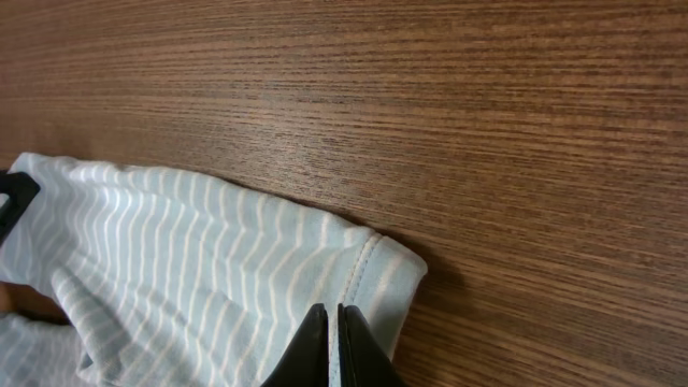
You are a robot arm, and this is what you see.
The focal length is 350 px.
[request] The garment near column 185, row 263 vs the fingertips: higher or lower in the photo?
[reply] Higher.
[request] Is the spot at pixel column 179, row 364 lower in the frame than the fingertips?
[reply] Yes.
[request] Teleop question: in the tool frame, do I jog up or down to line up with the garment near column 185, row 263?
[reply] down
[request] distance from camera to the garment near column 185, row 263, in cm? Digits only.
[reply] 16.2
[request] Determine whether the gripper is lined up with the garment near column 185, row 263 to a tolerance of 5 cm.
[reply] No.
